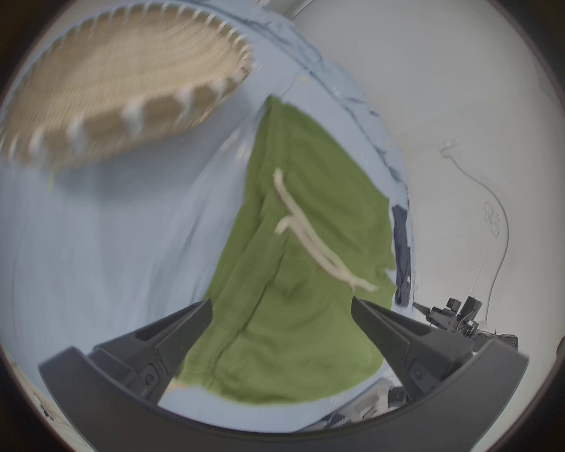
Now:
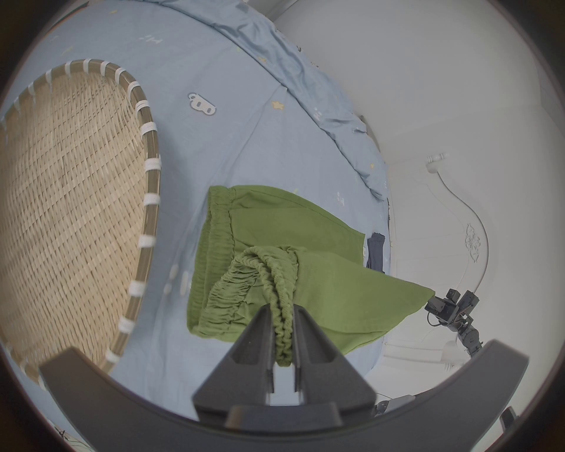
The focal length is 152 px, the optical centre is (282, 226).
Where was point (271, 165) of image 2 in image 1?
[306, 110]
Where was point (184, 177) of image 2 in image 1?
[246, 93]
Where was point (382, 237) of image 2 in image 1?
[404, 211]
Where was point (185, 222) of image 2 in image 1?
[246, 115]
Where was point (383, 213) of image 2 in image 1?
[402, 194]
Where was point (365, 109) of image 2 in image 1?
[377, 104]
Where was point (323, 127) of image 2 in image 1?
[342, 103]
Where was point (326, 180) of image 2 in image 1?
[350, 140]
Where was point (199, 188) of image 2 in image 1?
[256, 102]
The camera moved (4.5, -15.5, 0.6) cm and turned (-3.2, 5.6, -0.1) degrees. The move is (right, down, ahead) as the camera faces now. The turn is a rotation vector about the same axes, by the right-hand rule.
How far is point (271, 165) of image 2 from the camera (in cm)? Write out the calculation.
In image 1: (306, 110)
Lens distortion: too large to triangulate
Depth by eye ≈ 26.2 cm
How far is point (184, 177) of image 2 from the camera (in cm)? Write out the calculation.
In image 1: (246, 93)
Lens distortion: too large to triangulate
Depth by eye ≈ 16.0 cm
